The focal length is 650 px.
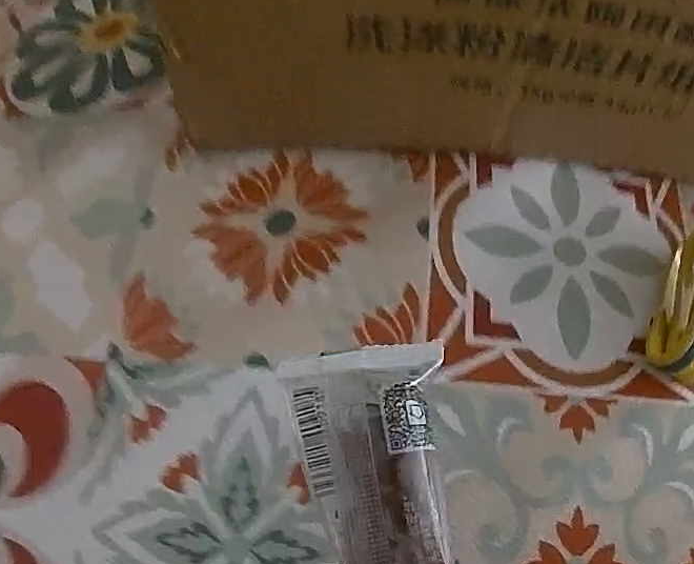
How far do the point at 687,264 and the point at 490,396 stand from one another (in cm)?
7.8

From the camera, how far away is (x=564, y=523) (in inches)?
6.36

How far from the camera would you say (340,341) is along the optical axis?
0.187 m

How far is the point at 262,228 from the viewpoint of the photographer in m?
0.206

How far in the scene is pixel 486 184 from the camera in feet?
0.701

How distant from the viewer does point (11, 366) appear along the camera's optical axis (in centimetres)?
18.5

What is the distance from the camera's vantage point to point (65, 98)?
24.0cm

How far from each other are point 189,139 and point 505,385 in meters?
0.131

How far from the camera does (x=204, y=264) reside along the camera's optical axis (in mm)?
201

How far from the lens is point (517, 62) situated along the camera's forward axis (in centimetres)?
17.7

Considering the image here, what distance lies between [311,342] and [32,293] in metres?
0.096

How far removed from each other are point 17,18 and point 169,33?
16.4cm

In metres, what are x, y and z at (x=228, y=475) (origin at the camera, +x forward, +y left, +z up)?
(0.169, 0.033, -0.052)

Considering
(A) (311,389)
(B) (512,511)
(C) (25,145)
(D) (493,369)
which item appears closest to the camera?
(A) (311,389)

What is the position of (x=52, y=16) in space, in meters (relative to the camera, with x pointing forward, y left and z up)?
(0.269, 0.140, 0.133)

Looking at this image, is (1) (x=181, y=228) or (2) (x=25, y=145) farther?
(2) (x=25, y=145)

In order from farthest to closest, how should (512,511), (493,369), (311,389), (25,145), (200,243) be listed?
(25,145)
(200,243)
(493,369)
(512,511)
(311,389)

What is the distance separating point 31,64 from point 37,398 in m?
0.158

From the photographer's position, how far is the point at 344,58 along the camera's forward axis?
18.0 cm

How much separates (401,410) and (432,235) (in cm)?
9.4

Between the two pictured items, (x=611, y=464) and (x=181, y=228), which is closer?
(x=611, y=464)

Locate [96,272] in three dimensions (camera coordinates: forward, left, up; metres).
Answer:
(0.200, 0.081, 0.006)

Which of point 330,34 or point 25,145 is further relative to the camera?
point 25,145
